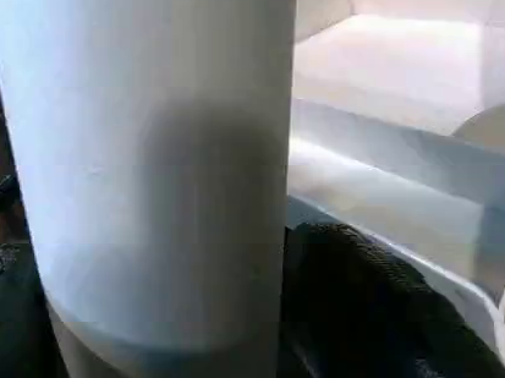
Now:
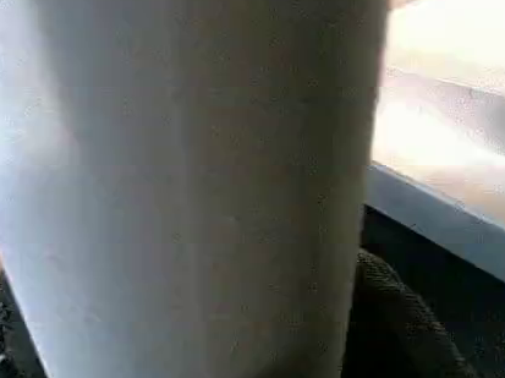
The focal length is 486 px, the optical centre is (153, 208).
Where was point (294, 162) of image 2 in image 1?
moved
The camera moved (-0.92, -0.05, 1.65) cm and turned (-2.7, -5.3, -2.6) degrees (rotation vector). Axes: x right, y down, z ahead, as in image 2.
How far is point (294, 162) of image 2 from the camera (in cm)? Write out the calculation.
Same point in image 1: it moved, so can't triangulate
Depth: about 4.4 cm
